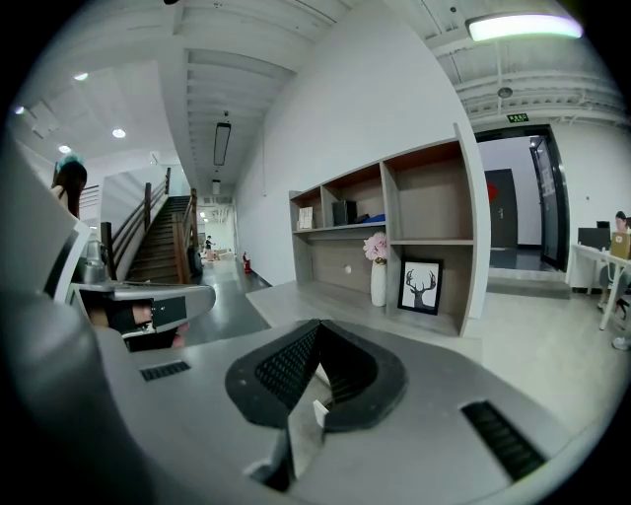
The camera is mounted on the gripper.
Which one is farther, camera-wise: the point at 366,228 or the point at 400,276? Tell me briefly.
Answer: The point at 366,228, it's more distant.
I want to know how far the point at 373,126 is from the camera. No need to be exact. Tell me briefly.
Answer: That's 553 mm.
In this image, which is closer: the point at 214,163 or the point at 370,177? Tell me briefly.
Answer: The point at 370,177 is closer.
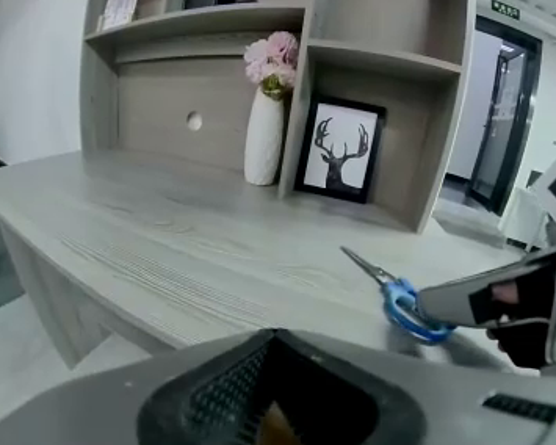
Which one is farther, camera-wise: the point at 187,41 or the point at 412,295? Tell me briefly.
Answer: The point at 187,41, it's more distant.
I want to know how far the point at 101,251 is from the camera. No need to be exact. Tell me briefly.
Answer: That's 203 mm.
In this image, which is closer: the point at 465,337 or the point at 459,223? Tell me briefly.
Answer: The point at 465,337 is closer.
